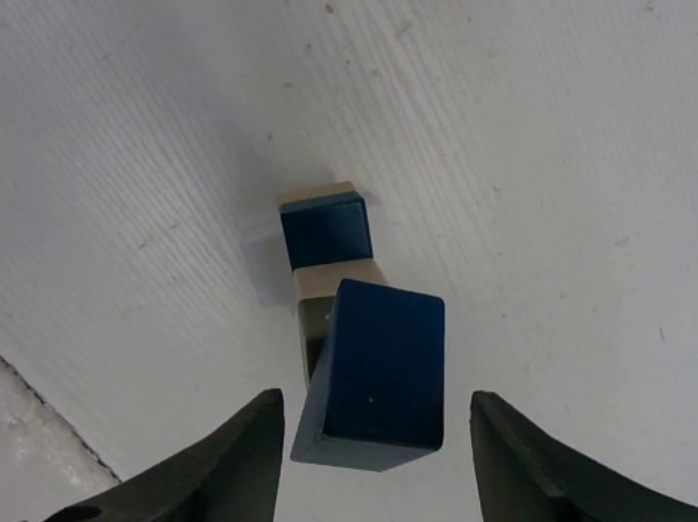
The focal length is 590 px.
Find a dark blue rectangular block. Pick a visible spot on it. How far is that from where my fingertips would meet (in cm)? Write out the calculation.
Where the fingertips would meet: at (383, 389), depth ≈ 14.9 cm
Dark blue rectangular block: at (324, 227), depth ≈ 20.5 cm
Ahead = object depth − fingertip depth = 20.5 − 14.9 = 5.6 cm
Right of the fingertips ≈ -2.1 cm
Down from the fingertips ≈ -4.9 cm
Total distance = √(ahead² + right² + down²) = √(5.6² + (-2.1)² + (-4.9)²) = 7.7 cm
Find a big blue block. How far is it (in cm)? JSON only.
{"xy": [371, 414], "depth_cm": 13.4}
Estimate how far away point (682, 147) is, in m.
0.267
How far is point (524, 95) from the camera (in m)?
0.243
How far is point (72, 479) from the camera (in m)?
0.261
